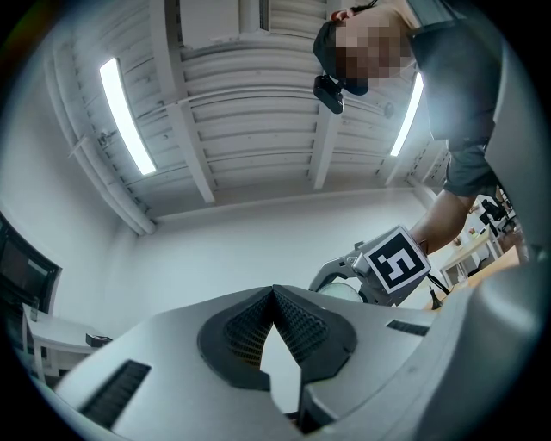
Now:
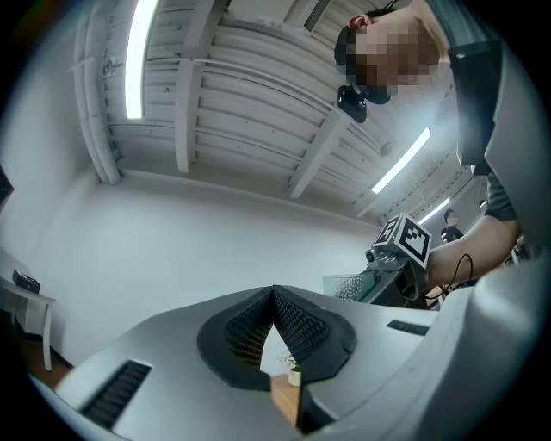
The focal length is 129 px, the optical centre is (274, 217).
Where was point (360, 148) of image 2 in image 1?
[363, 117]
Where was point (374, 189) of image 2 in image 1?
[392, 153]
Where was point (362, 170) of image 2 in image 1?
[374, 137]
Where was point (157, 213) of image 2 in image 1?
[200, 245]
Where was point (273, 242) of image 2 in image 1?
[312, 238]
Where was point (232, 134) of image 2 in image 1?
[240, 153]
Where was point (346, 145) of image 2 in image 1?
[349, 120]
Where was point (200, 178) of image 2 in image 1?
[227, 202]
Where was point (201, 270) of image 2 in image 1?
[256, 283]
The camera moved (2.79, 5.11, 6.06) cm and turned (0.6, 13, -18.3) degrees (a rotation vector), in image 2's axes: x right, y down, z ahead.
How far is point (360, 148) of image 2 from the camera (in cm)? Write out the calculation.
Match in image 1: (363, 117)
Lens distortion: too large to triangulate
Estimated depth ≈ 157.7 cm
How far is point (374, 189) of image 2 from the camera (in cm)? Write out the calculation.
Match in image 1: (392, 153)
Lens distortion: too large to triangulate
Estimated depth ≈ 150.4 cm
